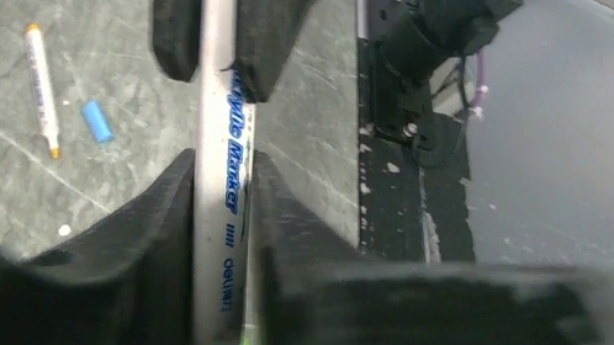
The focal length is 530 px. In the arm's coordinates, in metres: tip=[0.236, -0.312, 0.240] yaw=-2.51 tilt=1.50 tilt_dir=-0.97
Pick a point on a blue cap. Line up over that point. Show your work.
Blue cap: at (91, 110)
Where the gripper would land: (106, 327)
Gap right in the image ~ -0.035 m
Gap up in the image ~ 0.147 m
Image right, in the arm's axes = (cos(yaw), sin(yaw)) = (cos(-2.51), sin(-2.51)) = (-0.807, -0.590)
Image up, in the arm's axes = (-sin(yaw), cos(yaw)) = (0.590, -0.807)
Move = gap right * image right + gap up * image up = -0.035 * (-0.807, -0.590) + 0.147 * (0.590, -0.807) = (0.115, -0.098) m
Target = tip + move = (0.236, -0.312) + (0.115, -0.098) = (0.351, -0.410) m
Distance to move = sqrt(0.115**2 + (-0.098)**2) = 0.151 m
Already lined up (within 0.02 m)? 0.151 >= 0.02, so no
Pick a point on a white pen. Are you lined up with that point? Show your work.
White pen: at (33, 36)
Where the gripper would land: (106, 327)
Gap right in the image ~ -0.089 m
Gap up in the image ~ 0.202 m
Image right, in the arm's axes = (cos(yaw), sin(yaw)) = (cos(-2.51), sin(-2.51)) = (-0.807, -0.590)
Image up, in the arm's axes = (-sin(yaw), cos(yaw)) = (0.590, -0.807)
Move = gap right * image right + gap up * image up = -0.089 * (-0.807, -0.590) + 0.202 * (0.590, -0.807) = (0.191, -0.111) m
Target = tip + move = (0.236, -0.312) + (0.191, -0.111) = (0.427, -0.423) m
Distance to move = sqrt(0.191**2 + (-0.111)**2) = 0.221 m
Lined up (within 0.02 m)? 0.221 >= 0.02, so no
